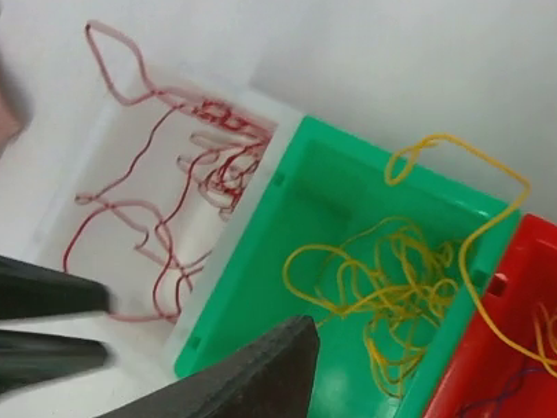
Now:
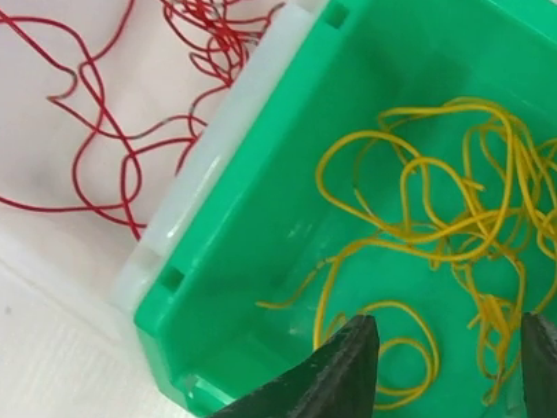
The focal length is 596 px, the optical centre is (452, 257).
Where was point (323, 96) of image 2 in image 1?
[278, 226]
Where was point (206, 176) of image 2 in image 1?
[213, 280]
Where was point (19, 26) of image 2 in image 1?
[118, 210]
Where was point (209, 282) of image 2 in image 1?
[218, 344]
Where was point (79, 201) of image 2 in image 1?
[156, 313]
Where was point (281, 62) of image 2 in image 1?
[251, 210]
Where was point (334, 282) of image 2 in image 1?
hidden
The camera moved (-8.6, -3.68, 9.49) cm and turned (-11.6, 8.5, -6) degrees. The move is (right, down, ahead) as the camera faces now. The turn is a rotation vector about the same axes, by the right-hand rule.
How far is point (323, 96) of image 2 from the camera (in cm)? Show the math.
Match in image 1: (278, 226)
Lens distortion: small
Corrected for the turn = (278, 226) rotated by (11.6, -8.5, 6) degrees = (180, 71)
Disparity in x = 180 − 323 = -143 px
Pixels from centre = 180 − 452 = -272 px
Depth = (focal length × move right − pixels from centre × move ahead) ÷ disparity = (596 × (-8.6) − (-272) × 9.49) ÷ (-143) = (-5125.6 − (-2581.28)) ÷ (-143) = -2544.32 ÷ (-143) = 17.8 cm
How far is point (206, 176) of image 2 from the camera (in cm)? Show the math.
Match in image 1: (213, 280)
Lens distortion: small
Corrected for the turn = (213, 280) rotated by (11.6, -8.5, 6) degrees = (103, 123)
Disparity in x = 103 − 206 = -103 px
Pixels from centre = 103 − 452 = -349 px
Depth = (focal length × move right − pixels from centre × move ahead) ÷ disparity = (596 × (-8.6) − (-349) × 9.49) ÷ (-103) = (-5125.6 − (-3312.01)) ÷ (-103) = -1813.59 ÷ (-103) = 17.6 cm
